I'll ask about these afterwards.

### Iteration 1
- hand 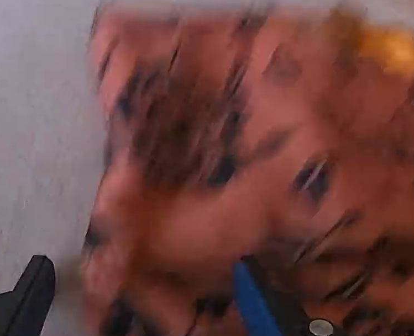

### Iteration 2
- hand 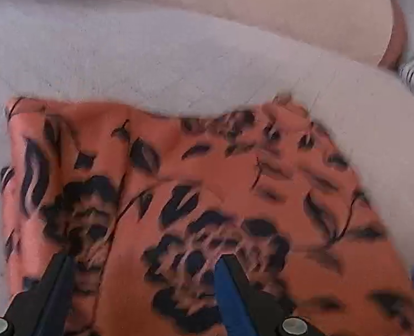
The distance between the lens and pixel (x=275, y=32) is 63.5 cm.
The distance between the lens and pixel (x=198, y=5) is 60.2 cm.
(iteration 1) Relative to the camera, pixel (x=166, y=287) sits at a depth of 10.9 cm.
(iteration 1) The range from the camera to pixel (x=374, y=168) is 15.2 cm.
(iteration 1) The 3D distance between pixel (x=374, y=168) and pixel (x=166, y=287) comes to 11.2 cm.
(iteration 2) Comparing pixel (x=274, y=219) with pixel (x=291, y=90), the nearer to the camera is pixel (x=274, y=219).
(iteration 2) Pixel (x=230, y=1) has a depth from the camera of 61.5 cm.
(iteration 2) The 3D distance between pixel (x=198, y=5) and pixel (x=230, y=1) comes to 6.7 cm.
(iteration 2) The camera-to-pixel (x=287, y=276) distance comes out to 18.6 cm.
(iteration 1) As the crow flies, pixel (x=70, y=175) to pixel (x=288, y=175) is 9.1 cm.
